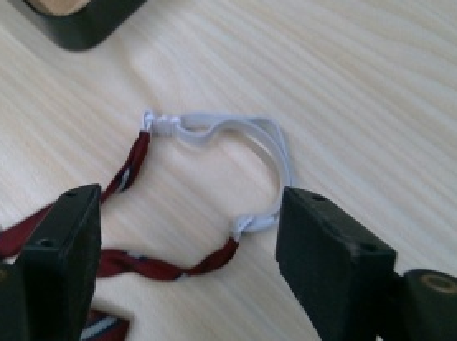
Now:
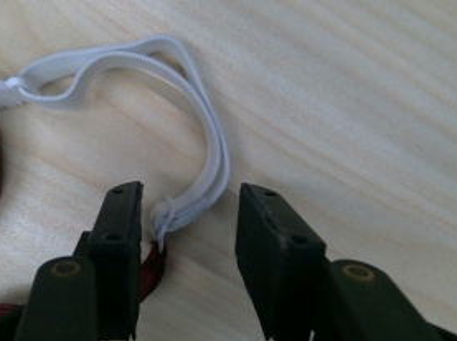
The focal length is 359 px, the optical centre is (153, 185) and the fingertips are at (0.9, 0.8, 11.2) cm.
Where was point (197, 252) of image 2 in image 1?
[253, 254]
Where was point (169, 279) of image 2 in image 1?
[230, 267]
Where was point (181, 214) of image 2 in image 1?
[255, 223]
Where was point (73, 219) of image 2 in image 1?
[176, 212]
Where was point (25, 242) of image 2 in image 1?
[139, 218]
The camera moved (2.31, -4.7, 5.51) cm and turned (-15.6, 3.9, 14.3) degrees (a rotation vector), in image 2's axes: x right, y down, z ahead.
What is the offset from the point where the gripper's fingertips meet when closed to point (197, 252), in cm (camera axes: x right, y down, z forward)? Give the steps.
Match in image 1: (253, 254)
Lens distortion: small
Corrected for the turn = (253, 254) rotated by (15.6, -3.9, -14.3) degrees = (228, 133)
Shift in y = 133 - 252 = -119 px
Pixels from centre = 133 - 185 = -52 px
Depth = (focal length * move down - pixels from centre * move ahead) / shift = (359 * (-4.7) - (-52) * 5.51) / (-119) = (-1687.3 - (-286.52)) / (-119) = -1400.78 / (-119) = 11.8 cm
Right of the camera = (x - centre x) * depth / focal length = (197 - 153) * 11.8 / 359 = 1.4 cm
Down from the camera = (y - centre y) * depth / focal length = (252 - 185) * 11.8 / 359 = 2.2 cm
Offset = (right, down, depth) - fingertips = (1.4, 2.2, 11.8) - (0.9, 0.8, 11.2) = (0.5, 1.4, 0.6) cm
Would closing now pinch that exact spot? maybe
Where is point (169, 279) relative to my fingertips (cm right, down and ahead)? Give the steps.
Match in image 1: (230, 267)
Lens distortion: small
Corrected for the turn = (230, 267) rotated by (15.6, -3.9, -14.3) degrees = (209, 151)
Shift in y = 151 - 279 = -128 px
Pixels from centre = 151 - 185 = -34 px
Depth = (focal length * move down - pixels from centre * move ahead) / shift = (359 * (-4.7) - (-34) * 5.51) / (-128) = (-1687.3 - (-187.34)) / (-128) = -1499.96 / (-128) = 11.7 cm
Right of the camera = (x - centre x) * depth / focal length = (169 - 153) * 11.7 / 359 = 0.5 cm
Down from the camera = (y - centre y) * depth / focal length = (279 - 185) * 11.7 / 359 = 3.1 cm
Offset = (right, down, depth) - fingertips = (0.5, 3.1, 11.7) - (0.9, 0.8, 11.2) = (-0.4, 2.3, 0.5) cm
Would closing now pinch that exact spot? no
